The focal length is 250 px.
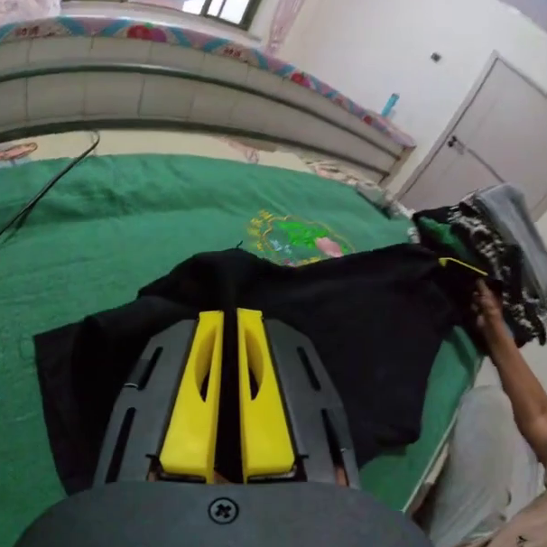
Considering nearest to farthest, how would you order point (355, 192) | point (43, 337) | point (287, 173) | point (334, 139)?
point (43, 337) → point (287, 173) → point (355, 192) → point (334, 139)

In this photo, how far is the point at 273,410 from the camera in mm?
71

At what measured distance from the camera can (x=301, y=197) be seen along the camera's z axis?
25.87 inches

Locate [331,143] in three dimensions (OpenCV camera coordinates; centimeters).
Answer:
(44.2, -95.0, 174.5)

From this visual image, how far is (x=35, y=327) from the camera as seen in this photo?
0.592 feet

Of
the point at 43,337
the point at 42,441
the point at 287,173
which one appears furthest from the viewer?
the point at 287,173

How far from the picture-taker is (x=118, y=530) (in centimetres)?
2.8

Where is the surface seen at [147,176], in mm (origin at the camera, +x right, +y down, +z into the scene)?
(-227, -191, 427)

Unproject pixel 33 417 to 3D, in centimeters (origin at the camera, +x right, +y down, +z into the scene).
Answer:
(-20.4, 11.7, 12.8)

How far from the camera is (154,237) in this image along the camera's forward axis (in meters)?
0.345

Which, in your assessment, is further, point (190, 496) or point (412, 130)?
point (412, 130)

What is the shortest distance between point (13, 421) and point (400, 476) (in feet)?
1.489

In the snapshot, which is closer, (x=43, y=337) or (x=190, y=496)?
(x=190, y=496)

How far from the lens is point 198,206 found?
45.0 cm

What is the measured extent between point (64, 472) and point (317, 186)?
0.825 m

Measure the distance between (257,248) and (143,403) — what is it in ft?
1.213

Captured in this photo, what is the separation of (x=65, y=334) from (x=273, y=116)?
1475 millimetres

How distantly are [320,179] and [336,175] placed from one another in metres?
0.251

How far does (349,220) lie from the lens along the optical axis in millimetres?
710

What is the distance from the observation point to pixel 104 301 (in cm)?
23.9

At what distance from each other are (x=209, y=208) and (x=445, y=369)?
58.6cm

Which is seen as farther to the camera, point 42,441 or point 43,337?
point 43,337

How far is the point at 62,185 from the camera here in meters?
0.316
